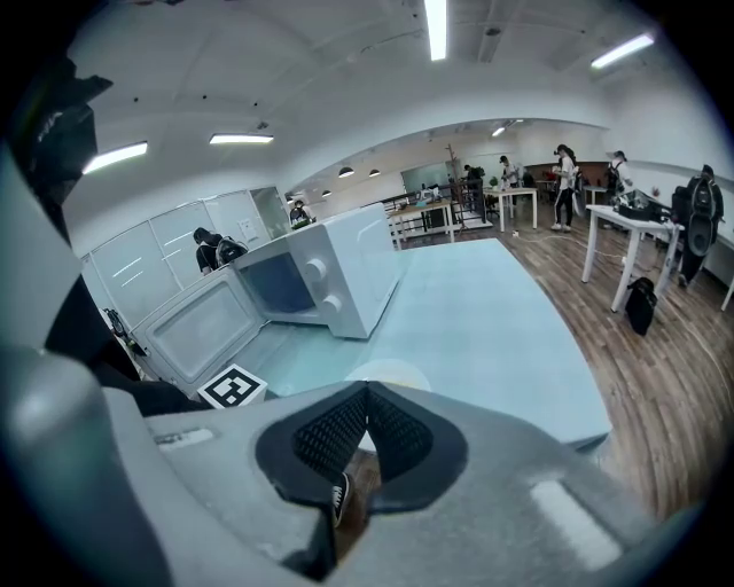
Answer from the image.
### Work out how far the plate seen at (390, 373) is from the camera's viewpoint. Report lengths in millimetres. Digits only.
282

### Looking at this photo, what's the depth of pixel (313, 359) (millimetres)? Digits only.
367

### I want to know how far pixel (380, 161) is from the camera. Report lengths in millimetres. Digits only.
3845

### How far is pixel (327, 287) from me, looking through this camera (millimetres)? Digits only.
307

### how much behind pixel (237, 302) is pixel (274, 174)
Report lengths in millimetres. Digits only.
3045

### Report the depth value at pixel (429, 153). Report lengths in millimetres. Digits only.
3493

